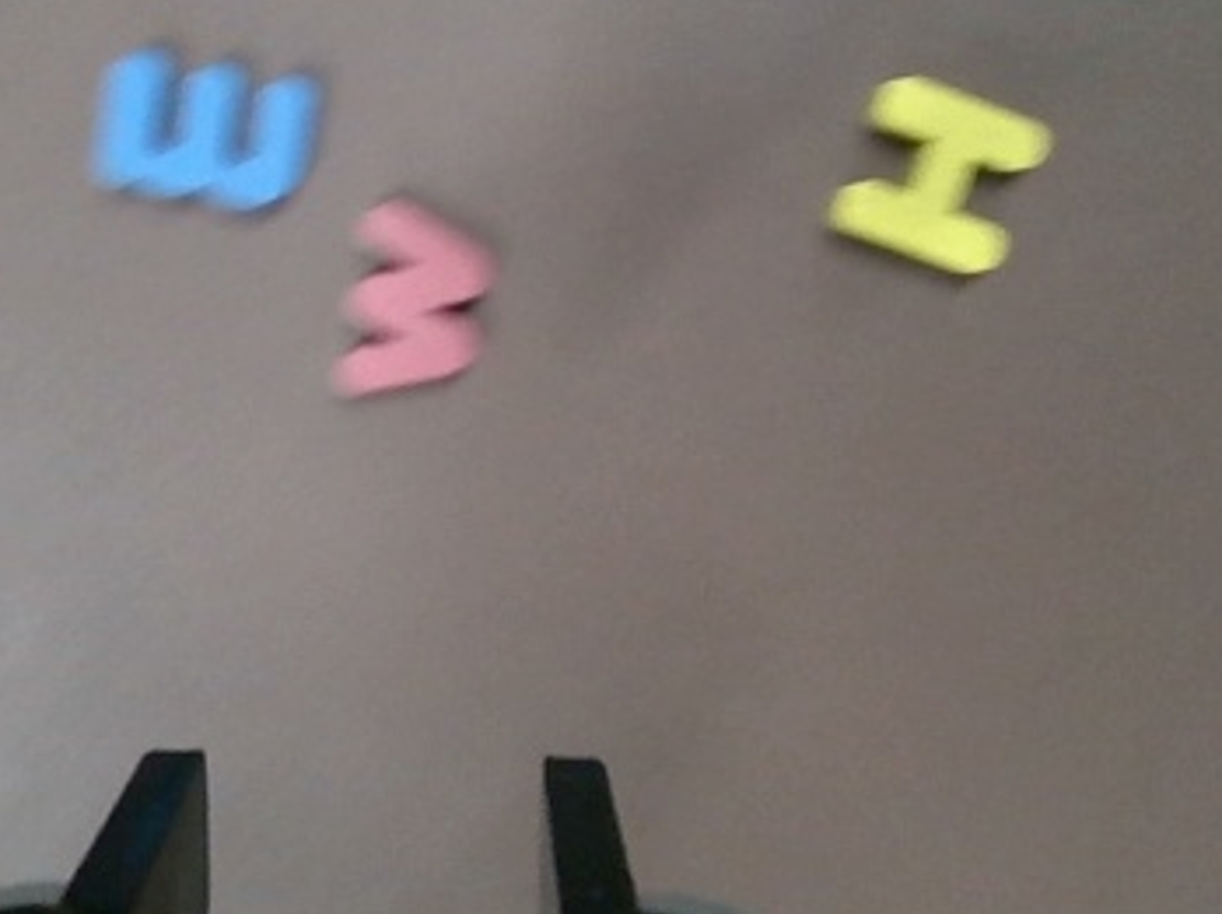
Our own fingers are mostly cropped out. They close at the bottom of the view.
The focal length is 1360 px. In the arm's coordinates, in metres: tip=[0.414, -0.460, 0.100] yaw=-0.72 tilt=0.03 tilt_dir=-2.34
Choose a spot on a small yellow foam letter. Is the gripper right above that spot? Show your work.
Small yellow foam letter: at (961, 134)
Spot straight below the gripper: (405, 605)
Offset right in the image ≈ 0.105 m
Offset up in the image ≈ 0.091 m
Image right, in the arm's axes = (cos(yaw), sin(yaw)) = (cos(-0.72), sin(-0.72)) = (0.752, -0.659)
Image up, in the arm's axes = (-sin(yaw), cos(yaw)) = (0.659, 0.752)
Move = offset right * image right + offset up * image up = 0.105 * (0.752, -0.659) + 0.091 * (0.659, 0.752) = (0.139, -0.001) m
Goal = tip + move = (0.414, -0.460) + (0.139, -0.001) = (0.553, -0.461) m
Length of the move = sqrt(0.139^2 + (-0.001)^2) = 0.139 m
Lined up (within 0.02 m)? 0.139 >= 0.02, so no
